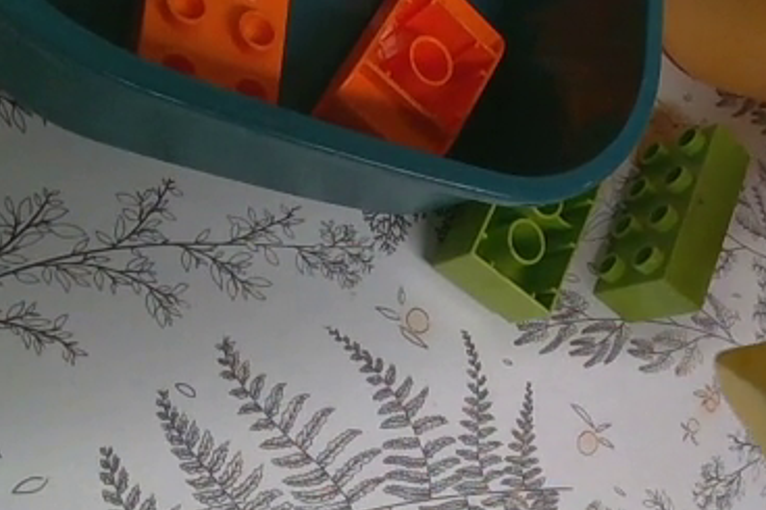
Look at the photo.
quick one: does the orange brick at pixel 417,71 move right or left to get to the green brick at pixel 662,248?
Right.
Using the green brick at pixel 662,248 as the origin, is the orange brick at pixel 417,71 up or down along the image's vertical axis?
Up.
